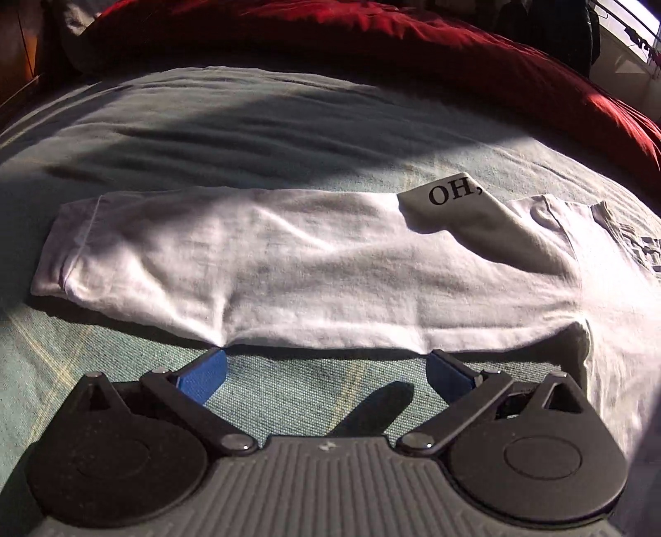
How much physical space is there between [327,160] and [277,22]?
0.395 meters

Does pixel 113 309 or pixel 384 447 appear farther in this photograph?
pixel 113 309

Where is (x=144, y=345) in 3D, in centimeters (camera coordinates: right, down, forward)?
(-10.1, 3.7, 14.6)

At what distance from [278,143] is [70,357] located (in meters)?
0.246

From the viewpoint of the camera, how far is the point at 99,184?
0.709 feet

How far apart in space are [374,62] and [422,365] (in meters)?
0.493

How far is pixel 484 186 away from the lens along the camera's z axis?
26.9cm

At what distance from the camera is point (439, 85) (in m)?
0.428

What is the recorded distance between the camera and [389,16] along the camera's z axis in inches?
16.96

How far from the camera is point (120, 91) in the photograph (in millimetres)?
363

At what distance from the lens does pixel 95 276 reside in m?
0.158

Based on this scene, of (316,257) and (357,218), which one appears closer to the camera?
(316,257)

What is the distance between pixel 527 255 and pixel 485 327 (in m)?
0.088

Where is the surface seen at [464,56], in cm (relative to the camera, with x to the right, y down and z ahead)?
(23.3, -37.7, 38.5)

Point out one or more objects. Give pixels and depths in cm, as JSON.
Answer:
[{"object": "green-grey bedcover", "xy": [207, 124], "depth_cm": 28.4}]

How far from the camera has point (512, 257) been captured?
0.207 m

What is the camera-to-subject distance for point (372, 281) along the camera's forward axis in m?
0.182

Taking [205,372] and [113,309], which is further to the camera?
[113,309]
